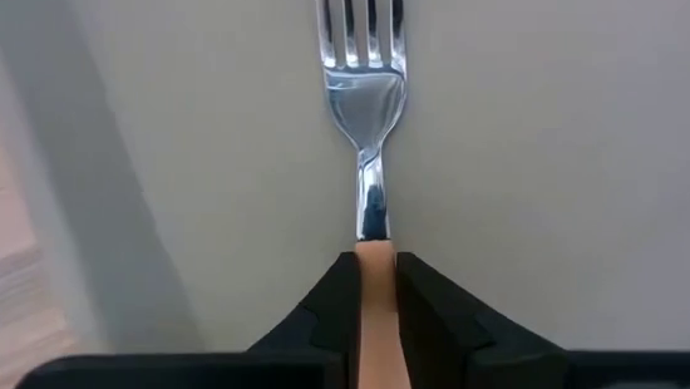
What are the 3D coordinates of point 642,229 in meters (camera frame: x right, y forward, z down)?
(0.078, 0.107, 0.009)

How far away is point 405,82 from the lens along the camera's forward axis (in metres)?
0.109

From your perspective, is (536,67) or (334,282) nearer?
(334,282)

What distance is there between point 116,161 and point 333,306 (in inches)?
3.27

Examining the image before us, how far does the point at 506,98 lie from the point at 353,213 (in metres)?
0.051

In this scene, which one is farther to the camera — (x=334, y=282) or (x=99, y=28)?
(x=99, y=28)

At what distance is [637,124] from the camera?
0.107m

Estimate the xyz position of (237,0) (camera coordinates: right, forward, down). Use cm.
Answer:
(-3.0, 11.3, -5.4)

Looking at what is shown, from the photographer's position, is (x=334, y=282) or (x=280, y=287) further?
(x=280, y=287)

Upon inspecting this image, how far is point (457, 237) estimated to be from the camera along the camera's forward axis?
0.360 feet

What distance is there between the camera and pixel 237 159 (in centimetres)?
11.5

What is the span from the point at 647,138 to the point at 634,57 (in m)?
0.022

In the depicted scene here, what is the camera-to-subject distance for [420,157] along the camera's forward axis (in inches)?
4.35

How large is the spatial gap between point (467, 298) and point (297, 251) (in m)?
0.051

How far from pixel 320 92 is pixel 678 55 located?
0.308 ft

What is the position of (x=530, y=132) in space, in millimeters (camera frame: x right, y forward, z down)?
(49, 108, -16)

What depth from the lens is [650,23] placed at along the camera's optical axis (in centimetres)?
10.7

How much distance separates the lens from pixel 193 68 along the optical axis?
11.5cm

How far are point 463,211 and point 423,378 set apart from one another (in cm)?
4.6

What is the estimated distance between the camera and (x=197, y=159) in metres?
0.115

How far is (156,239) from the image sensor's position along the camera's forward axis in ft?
0.385
